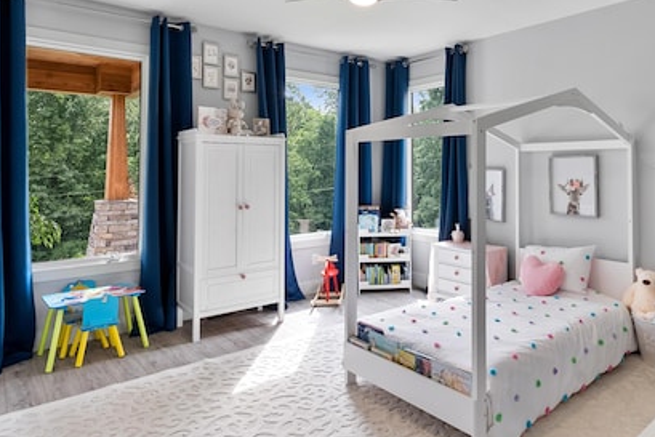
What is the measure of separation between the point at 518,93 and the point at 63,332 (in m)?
4.36

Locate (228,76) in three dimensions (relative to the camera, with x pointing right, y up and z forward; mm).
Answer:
(-951, 1412, 4694)

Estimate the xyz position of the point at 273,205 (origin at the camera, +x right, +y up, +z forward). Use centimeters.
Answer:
(-48, 13, 448)

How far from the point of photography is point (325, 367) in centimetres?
347

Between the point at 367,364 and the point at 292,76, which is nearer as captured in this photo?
the point at 367,364

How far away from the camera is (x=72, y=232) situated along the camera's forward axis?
4.39 meters

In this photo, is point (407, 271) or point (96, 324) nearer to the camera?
point (96, 324)

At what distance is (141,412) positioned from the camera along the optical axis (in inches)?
120

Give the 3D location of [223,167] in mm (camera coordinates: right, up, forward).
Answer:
(-866, 454, 4174)

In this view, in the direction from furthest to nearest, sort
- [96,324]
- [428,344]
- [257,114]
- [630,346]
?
[257,114]
[96,324]
[630,346]
[428,344]

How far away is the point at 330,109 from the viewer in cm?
554

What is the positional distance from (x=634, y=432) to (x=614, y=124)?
203 centimetres

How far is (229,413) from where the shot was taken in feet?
9.68

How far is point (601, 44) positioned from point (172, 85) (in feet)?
12.4

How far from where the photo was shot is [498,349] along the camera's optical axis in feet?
8.21

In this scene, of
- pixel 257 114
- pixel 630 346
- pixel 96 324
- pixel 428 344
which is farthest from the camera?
pixel 257 114

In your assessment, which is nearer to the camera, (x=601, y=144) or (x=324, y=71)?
(x=601, y=144)

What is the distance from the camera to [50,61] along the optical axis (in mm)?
4363

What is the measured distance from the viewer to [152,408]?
3083mm

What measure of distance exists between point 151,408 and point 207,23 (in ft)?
10.7

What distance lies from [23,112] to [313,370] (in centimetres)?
285

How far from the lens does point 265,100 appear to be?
15.7 feet

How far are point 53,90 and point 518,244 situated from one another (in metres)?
4.32
